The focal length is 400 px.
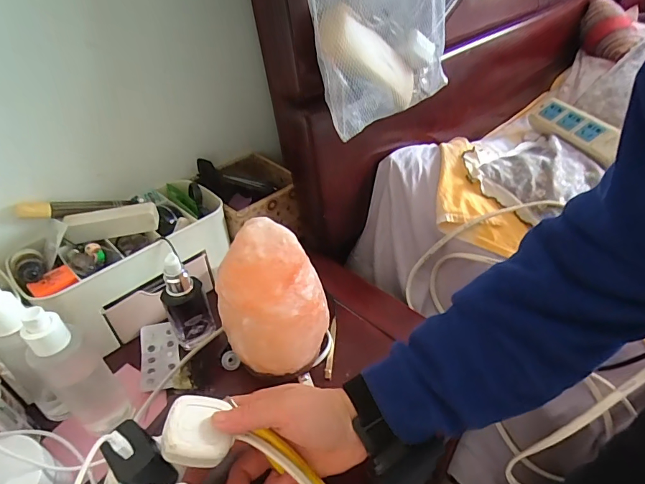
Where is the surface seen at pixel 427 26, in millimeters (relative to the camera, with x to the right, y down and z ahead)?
(145, -296, 552)

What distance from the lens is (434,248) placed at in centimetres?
56.2

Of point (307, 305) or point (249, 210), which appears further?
point (249, 210)

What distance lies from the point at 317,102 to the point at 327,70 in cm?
5.0

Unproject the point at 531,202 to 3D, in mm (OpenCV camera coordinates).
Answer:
(289, -55, 557)

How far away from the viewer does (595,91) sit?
0.773 metres

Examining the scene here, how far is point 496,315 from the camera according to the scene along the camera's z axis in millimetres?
305

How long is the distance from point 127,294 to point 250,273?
0.194m

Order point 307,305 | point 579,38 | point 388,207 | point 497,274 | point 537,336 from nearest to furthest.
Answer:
point 537,336 → point 497,274 → point 307,305 → point 388,207 → point 579,38

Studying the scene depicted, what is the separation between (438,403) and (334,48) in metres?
0.355

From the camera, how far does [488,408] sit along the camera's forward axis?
305 millimetres

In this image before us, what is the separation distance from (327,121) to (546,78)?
30.76 inches

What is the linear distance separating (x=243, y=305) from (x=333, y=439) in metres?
0.133

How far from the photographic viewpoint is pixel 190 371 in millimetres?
442

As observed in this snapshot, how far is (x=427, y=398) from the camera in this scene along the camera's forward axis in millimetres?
308

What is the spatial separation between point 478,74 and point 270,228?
2.583ft

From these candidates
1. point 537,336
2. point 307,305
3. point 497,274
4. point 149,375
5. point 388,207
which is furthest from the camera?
point 388,207

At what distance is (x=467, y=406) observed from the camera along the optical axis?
30.5cm

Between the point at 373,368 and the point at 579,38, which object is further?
the point at 579,38

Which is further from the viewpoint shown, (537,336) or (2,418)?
(2,418)

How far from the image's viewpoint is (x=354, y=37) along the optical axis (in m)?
0.425

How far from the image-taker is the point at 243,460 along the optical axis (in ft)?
1.138

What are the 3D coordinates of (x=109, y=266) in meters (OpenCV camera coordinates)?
(-0.221, 0.026, 0.417)
